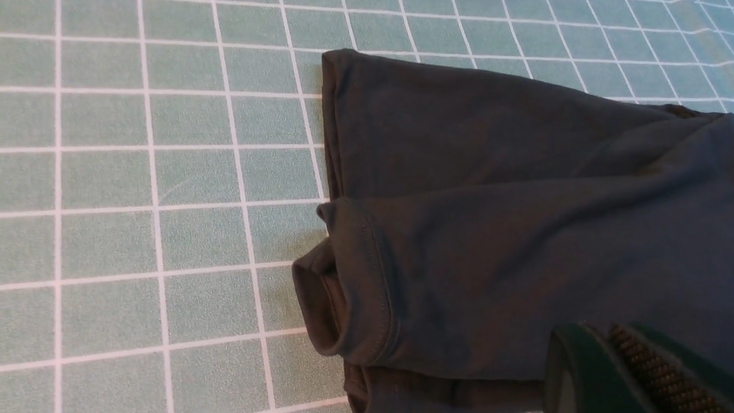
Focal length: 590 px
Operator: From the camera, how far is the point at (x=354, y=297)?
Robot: ~274mm
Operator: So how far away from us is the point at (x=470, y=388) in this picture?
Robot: ~312mm
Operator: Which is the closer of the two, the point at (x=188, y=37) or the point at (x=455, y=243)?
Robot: the point at (x=455, y=243)
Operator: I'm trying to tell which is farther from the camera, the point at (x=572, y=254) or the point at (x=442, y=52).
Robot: the point at (x=442, y=52)
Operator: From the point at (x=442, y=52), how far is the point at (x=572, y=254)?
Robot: ~189mm
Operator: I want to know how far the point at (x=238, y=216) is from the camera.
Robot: ~340mm
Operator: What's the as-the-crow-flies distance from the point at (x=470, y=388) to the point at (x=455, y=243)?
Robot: ~77mm
